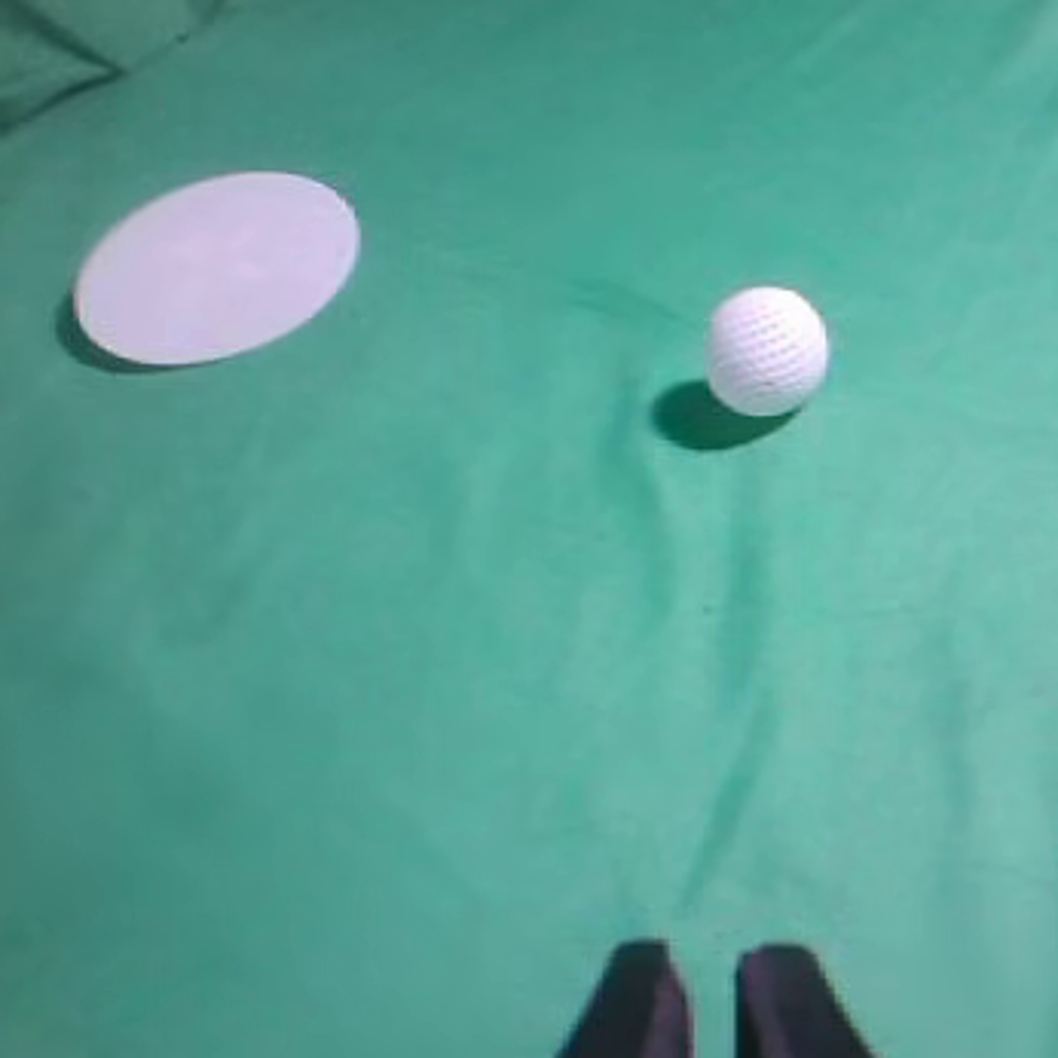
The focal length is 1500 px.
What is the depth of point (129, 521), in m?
0.55
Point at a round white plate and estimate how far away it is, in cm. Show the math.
Position in the image: (224, 264)
Opposite edges: (77, 315), (356, 222)
Apparent span = √((356 − 77)² + (315 − 222)²) = 294 px
True span ≈ 12.5 cm
Depth = focal length × true span ÷ apparent span = 1500 × 12.5 ÷ 294 = 63.8 cm
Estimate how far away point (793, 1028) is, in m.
0.10
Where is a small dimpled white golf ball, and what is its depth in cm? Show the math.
Position in the image: (769, 337)
Opposite edges: (769, 288), (769, 417)
Apparent span = 417 − 288 = 129 px
True span ≈ 4.1 cm
Depth = focal length × true span ÷ apparent span = 1500 × 4.1 ÷ 129 = 47.7 cm
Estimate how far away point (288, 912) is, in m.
0.40
